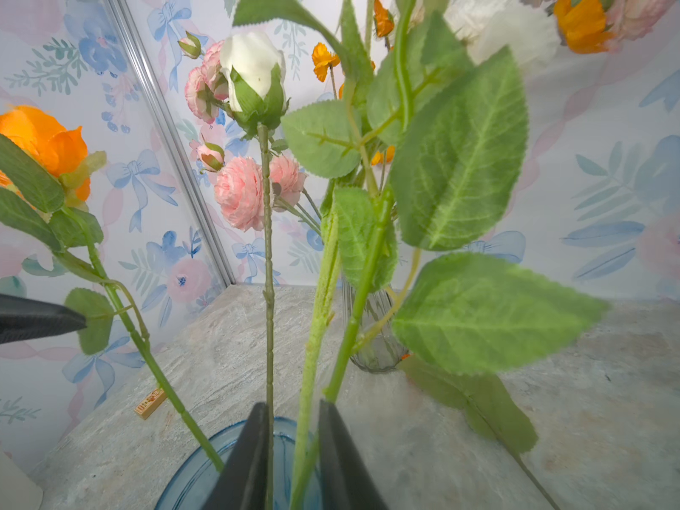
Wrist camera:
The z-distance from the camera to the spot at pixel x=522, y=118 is 9.7cm.
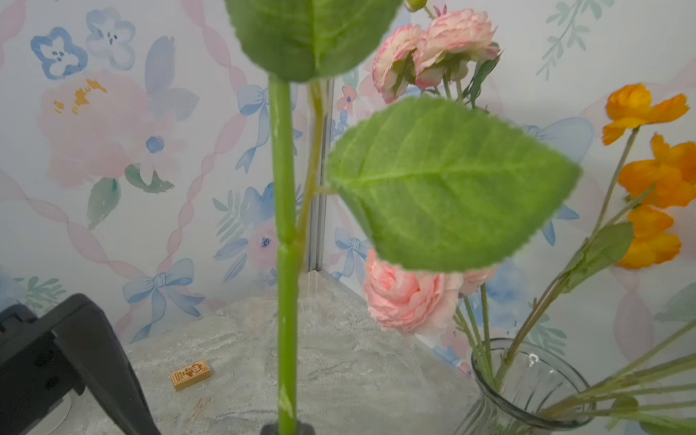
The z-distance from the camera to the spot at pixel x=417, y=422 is 53.5cm.
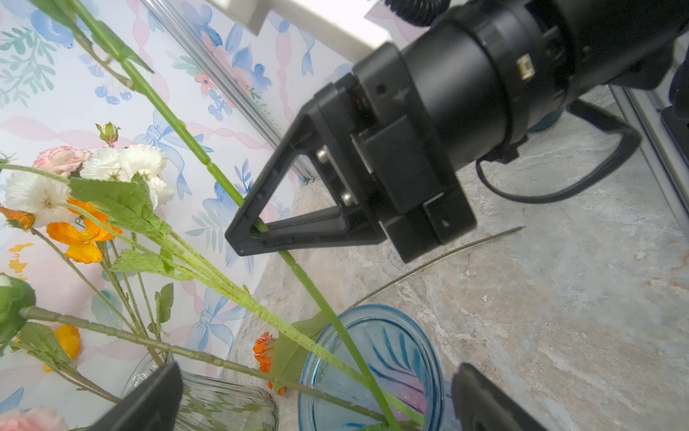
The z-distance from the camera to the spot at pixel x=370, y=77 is 8.7cm.
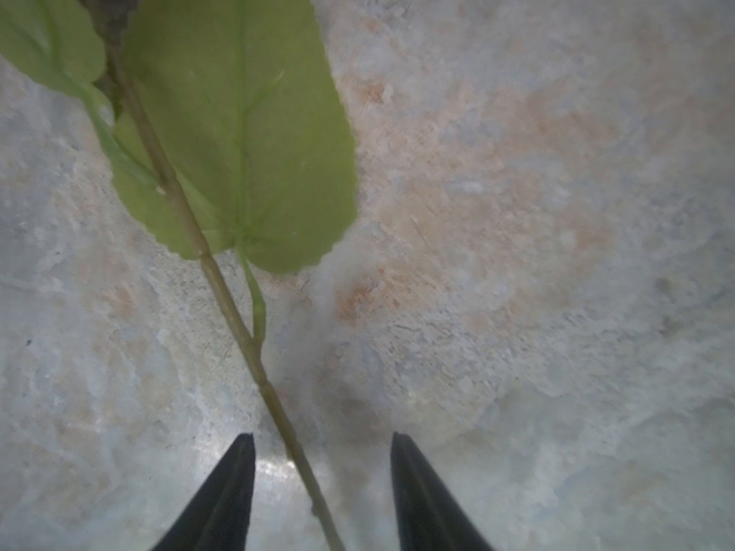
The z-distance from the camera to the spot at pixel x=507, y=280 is 11.0cm.
